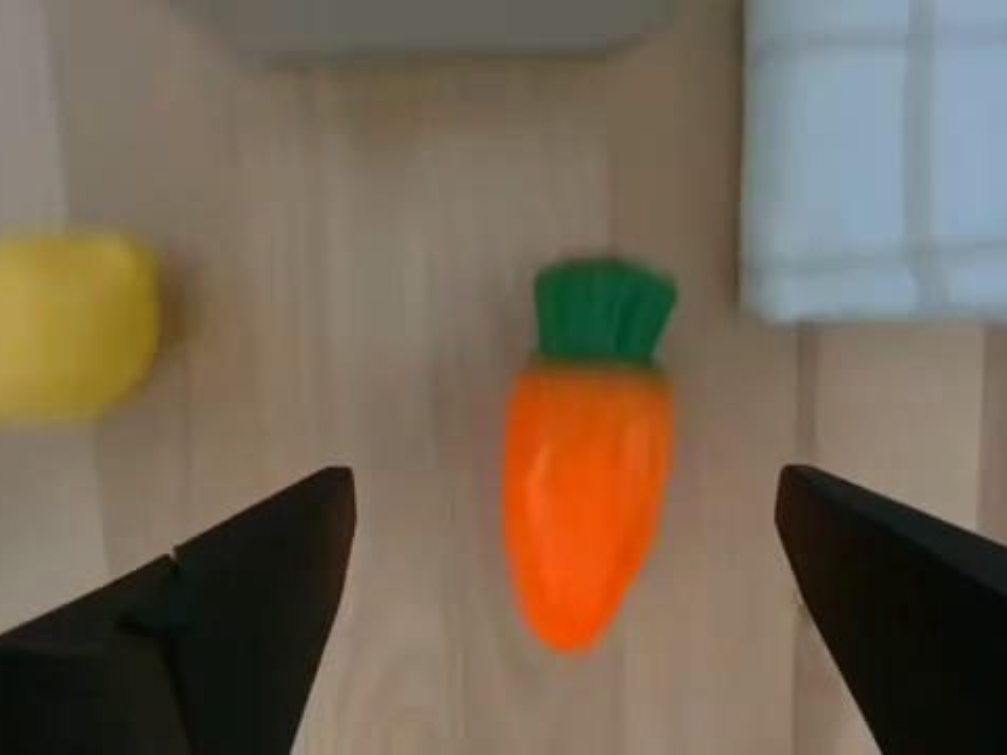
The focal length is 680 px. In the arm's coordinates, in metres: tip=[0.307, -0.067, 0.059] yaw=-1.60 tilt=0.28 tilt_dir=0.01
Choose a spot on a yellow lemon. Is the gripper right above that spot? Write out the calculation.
Yellow lemon: pixel (40, 328)
Where the gripper would land: (561, 463)
Error right in the picture ~ -0.109 m
Error up in the picture ~ 0.030 m
Picture right, in the arm's axes = (cos(yaw), sin(yaw)) = (cos(-1.60), sin(-1.60)) = (-0.029, -1.000)
Picture up, in the arm's axes = (-sin(yaw), cos(yaw)) = (1.000, -0.029)
Move = error right * picture right + error up * picture up = -0.109 * (-0.029, -1.000) + 0.030 * (1.000, -0.029) = (0.033, 0.108) m
New position = tip + move = (0.307, -0.067) + (0.033, 0.108) = (0.340, 0.041) m
Distance to move = sqrt(0.033**2 + 0.108**2) = 0.113 m
Lined up (within 0.02 m)? 0.113 >= 0.02, so no
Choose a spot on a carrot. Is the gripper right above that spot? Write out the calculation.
Carrot: pixel (592, 407)
Where the gripper would land: (561, 463)
Error right in the picture ~ 0.007 m
Error up in the picture ~ 0.012 m
Picture right, in the arm's axes = (cos(yaw), sin(yaw)) = (cos(-1.60), sin(-1.60)) = (-0.029, -1.000)
Picture up, in the arm's axes = (-sin(yaw), cos(yaw)) = (1.000, -0.029)
Move = error right * picture right + error up * picture up = 0.007 * (-0.029, -1.000) + 0.012 * (1.000, -0.029) = (0.012, -0.007) m
New position = tip + move = (0.307, -0.067) + (0.012, -0.007) = (0.319, -0.074) m
Distance to move = sqrt(0.012**2 + (-0.007)**2) = 0.014 m
Lined up (within 0.02 m)? 0.014 < 0.02, so yes
